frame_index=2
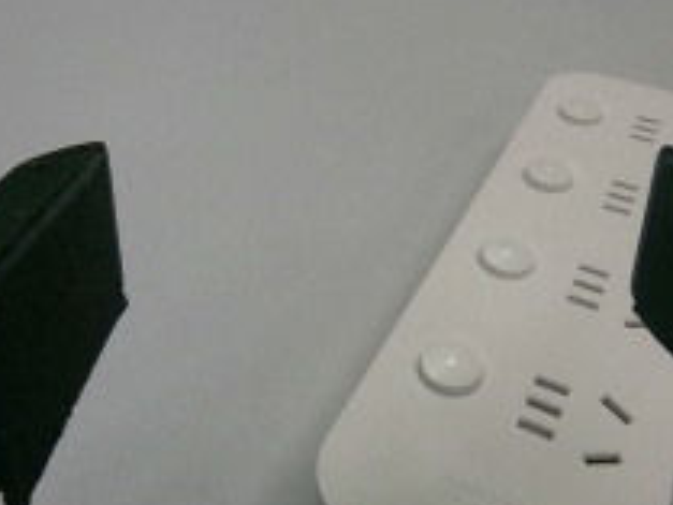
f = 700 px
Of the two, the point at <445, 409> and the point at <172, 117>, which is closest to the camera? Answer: point at <445, 409>
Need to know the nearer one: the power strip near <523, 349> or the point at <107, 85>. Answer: power strip near <523, 349>
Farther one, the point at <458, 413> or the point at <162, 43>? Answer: point at <162, 43>
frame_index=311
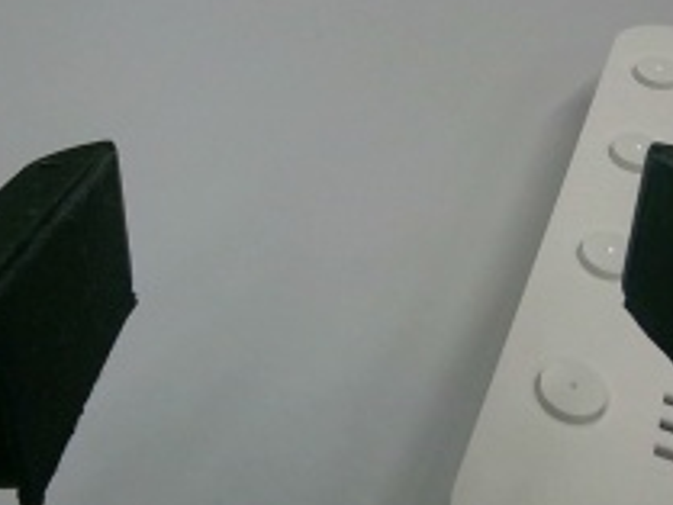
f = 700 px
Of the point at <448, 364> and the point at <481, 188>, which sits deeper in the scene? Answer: point at <481, 188>
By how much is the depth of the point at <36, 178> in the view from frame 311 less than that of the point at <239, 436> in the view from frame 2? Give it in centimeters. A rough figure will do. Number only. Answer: 10
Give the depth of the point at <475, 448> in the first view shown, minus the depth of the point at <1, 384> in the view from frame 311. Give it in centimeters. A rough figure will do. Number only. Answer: 8
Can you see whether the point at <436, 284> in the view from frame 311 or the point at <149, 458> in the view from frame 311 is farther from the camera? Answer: point at <436, 284> in the view from frame 311
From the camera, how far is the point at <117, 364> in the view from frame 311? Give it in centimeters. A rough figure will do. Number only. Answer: 20
